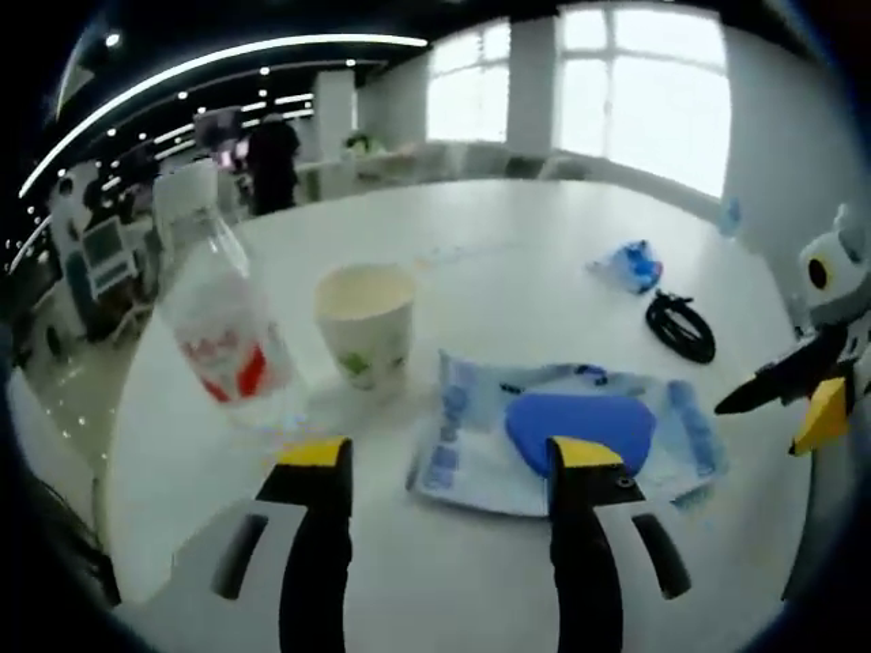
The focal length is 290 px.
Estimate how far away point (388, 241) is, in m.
0.463
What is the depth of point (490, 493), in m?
0.133
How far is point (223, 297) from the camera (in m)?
0.097
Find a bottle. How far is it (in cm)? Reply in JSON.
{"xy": [212, 298], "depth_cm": 9.3}
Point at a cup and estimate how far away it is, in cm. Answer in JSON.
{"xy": [364, 299], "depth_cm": 17.4}
